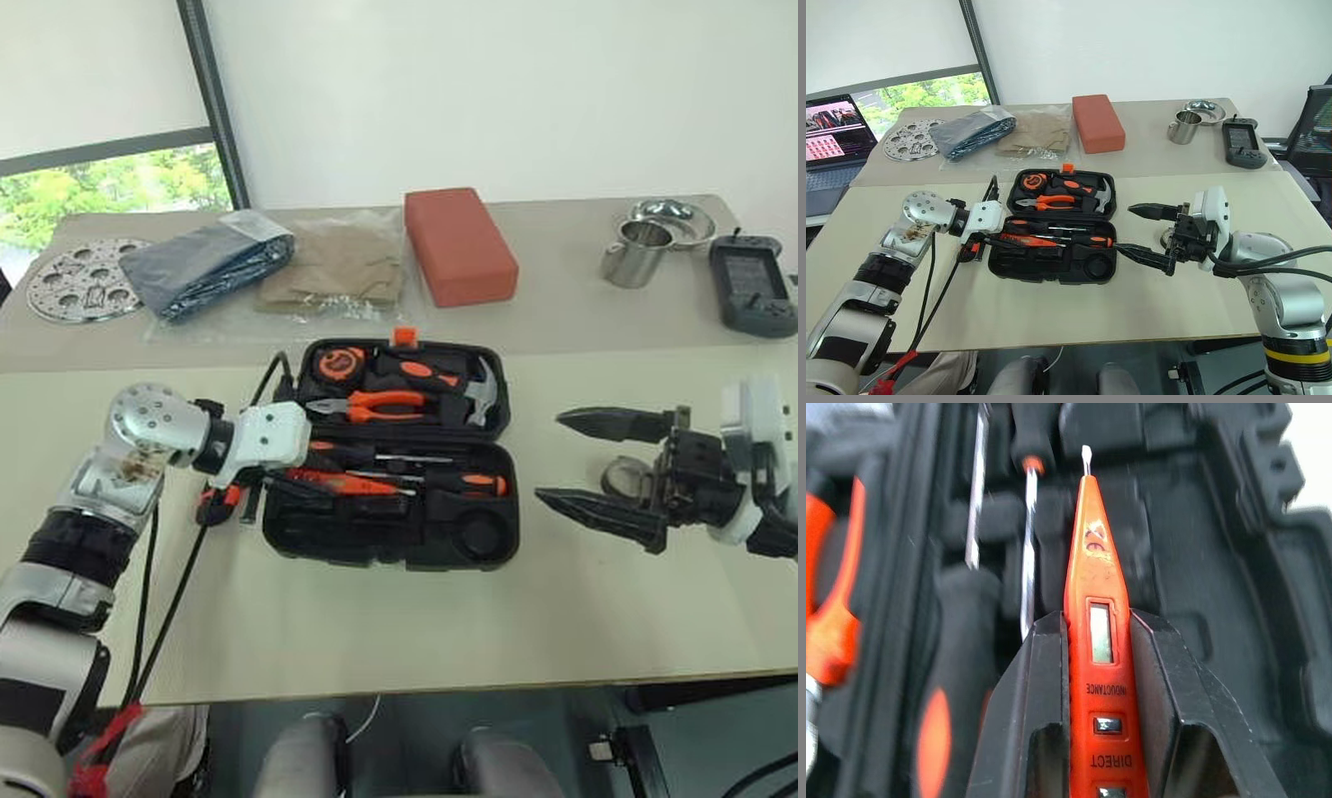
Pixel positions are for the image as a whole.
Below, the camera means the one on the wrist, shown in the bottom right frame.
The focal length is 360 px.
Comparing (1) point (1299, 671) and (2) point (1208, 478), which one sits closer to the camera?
(1) point (1299, 671)

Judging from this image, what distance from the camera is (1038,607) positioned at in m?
0.13

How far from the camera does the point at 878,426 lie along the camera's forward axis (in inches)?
7.07

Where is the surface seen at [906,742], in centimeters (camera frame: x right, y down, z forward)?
(-5.4, 4.7, 11.6)

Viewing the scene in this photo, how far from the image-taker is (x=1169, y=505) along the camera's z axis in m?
0.15

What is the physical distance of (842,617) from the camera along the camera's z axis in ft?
0.44

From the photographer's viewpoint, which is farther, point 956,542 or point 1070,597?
point 956,542

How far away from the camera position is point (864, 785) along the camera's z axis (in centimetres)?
11.1

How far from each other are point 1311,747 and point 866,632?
15.4cm

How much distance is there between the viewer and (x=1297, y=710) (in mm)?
106

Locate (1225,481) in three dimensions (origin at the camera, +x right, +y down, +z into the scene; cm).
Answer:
(6.0, -4.6, 13.7)

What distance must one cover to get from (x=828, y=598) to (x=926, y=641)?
0.179 ft

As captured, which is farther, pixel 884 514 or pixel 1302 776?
pixel 884 514

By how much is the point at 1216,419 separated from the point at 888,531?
0.14m

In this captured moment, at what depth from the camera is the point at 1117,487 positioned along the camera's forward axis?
0.14 m

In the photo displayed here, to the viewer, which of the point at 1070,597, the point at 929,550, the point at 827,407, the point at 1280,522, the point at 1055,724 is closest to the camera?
the point at 1055,724

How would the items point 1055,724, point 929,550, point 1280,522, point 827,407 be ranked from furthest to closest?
point 827,407 > point 929,550 > point 1280,522 > point 1055,724

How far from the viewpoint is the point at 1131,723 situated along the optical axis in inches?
3.06

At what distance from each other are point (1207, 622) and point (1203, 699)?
2.79 inches

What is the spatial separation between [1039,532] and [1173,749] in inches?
3.86

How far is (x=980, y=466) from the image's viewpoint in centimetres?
15.8

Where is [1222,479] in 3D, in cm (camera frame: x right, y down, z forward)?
(6.0, -4.7, 13.8)

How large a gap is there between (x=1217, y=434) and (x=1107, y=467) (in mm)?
46
